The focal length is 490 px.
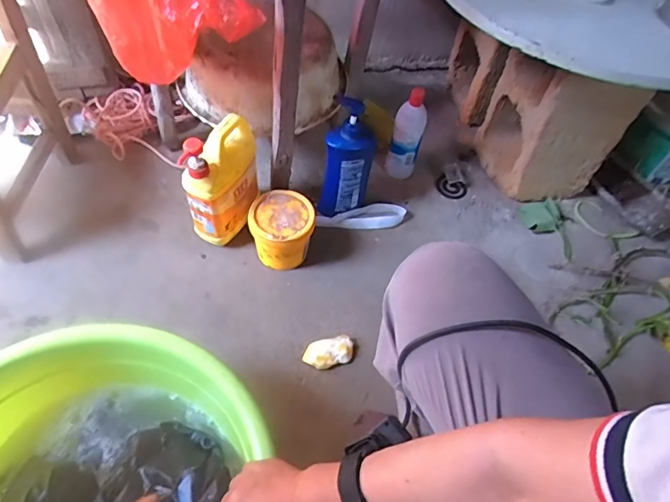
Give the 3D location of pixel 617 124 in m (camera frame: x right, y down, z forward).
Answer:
(0.493, -0.221, 0.848)

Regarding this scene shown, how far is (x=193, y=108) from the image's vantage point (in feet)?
2.98

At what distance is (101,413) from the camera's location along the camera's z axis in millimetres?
657

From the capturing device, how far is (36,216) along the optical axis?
2.902 feet

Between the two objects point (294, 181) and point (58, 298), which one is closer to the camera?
point (58, 298)

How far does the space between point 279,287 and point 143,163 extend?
1.345ft

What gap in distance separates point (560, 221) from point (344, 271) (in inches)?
17.88

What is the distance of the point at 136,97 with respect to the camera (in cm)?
102.9

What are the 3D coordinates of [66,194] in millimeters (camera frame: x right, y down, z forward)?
(-512, -108, 930)

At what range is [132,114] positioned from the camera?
101.0cm

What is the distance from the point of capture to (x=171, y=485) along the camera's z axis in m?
0.58

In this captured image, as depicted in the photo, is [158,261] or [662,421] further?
[158,261]

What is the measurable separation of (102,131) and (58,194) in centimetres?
15.4

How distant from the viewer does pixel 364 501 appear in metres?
0.40

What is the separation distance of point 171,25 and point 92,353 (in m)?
0.42

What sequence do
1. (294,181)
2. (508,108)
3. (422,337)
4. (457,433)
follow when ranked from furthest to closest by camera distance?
(294,181)
(508,108)
(422,337)
(457,433)

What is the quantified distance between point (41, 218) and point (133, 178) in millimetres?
184

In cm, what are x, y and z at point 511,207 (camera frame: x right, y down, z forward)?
(36.3, -9.0, 100.2)

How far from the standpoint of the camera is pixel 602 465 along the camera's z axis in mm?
266

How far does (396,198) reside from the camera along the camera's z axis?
1.00 meters

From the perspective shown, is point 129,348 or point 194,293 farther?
point 194,293

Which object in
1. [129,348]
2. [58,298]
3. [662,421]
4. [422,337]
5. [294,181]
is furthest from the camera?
[294,181]

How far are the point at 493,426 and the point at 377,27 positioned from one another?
0.99 metres
